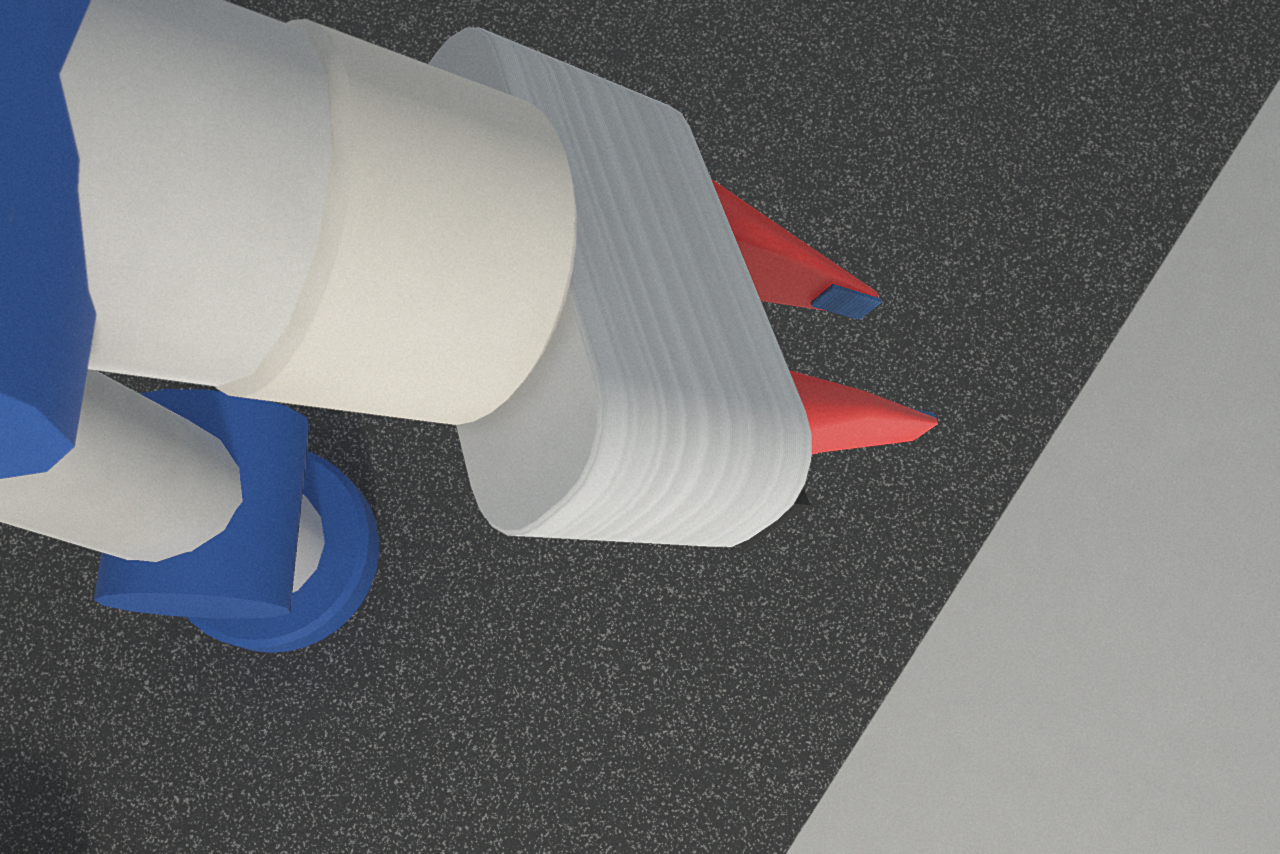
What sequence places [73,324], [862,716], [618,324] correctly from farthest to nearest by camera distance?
1. [862,716]
2. [618,324]
3. [73,324]

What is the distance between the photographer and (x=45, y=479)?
0.421m

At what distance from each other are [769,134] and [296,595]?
1.400ft

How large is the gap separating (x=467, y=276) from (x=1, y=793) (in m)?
0.604

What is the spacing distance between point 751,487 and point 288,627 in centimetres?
46.4

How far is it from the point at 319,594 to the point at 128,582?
0.140 metres

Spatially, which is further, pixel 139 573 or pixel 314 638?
pixel 314 638

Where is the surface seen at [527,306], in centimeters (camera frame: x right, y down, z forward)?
(-2.2, -2.3, 22.0)

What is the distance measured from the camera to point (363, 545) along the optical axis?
658 millimetres

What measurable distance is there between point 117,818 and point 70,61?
59.6cm

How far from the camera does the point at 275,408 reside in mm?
563

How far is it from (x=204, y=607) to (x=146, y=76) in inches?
17.21

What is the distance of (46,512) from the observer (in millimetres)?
437

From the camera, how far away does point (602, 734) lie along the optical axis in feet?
2.161

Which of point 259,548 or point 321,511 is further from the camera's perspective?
point 321,511

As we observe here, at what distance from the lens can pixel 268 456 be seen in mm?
555

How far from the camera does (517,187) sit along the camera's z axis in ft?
0.708

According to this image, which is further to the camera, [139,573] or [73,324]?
[139,573]

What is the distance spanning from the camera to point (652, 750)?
65.6 cm

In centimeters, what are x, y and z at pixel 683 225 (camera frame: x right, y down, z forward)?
(1.0, -4.8, 27.1)

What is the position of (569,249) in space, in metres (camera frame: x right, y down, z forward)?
(-0.014, -0.035, 0.223)

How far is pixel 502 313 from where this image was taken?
217mm

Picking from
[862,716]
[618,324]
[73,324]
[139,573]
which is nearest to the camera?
[73,324]
